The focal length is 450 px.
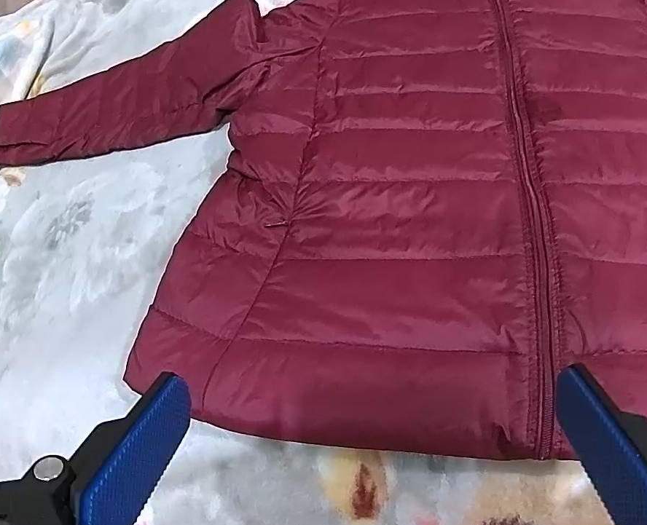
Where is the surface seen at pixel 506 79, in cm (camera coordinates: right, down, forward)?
(15.9, -16.2, 35.3)

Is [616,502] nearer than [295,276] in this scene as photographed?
Yes

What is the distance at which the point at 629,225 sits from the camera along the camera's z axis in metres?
0.246

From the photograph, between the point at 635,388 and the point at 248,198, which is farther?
the point at 248,198

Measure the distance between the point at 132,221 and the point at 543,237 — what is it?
32.9cm

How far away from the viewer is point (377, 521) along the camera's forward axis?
20.6 cm

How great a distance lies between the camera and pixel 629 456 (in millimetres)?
65

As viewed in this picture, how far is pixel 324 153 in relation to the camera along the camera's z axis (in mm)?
337

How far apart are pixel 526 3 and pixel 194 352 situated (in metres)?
0.447

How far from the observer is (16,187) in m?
0.451

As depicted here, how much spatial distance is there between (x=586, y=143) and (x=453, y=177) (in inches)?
4.41

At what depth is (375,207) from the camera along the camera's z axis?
0.987ft

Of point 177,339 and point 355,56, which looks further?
point 355,56

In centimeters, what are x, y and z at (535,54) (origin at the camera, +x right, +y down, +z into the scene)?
(19.4, -19.5, 35.5)

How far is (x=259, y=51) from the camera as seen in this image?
1.374 ft

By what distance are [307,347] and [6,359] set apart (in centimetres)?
28.2

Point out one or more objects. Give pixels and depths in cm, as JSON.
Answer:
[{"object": "maroon quilted puffer jacket", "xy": [487, 204], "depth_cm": 27.7}]

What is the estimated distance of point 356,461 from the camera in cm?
22.8
